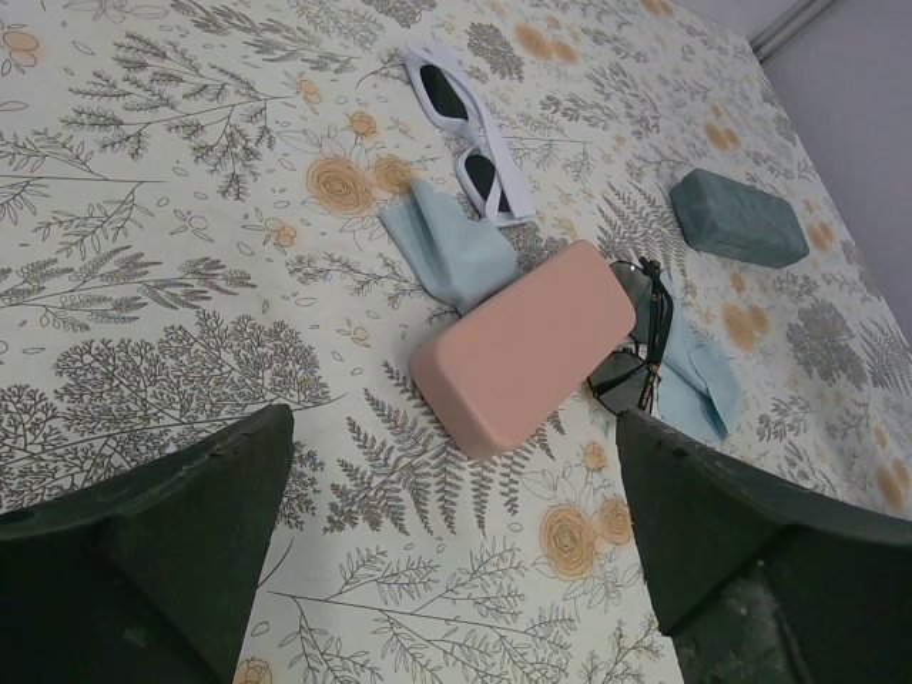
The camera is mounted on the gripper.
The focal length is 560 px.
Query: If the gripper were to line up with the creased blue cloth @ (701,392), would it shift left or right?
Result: right
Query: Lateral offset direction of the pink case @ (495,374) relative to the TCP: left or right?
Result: right
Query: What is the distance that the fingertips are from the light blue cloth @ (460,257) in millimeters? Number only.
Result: 193
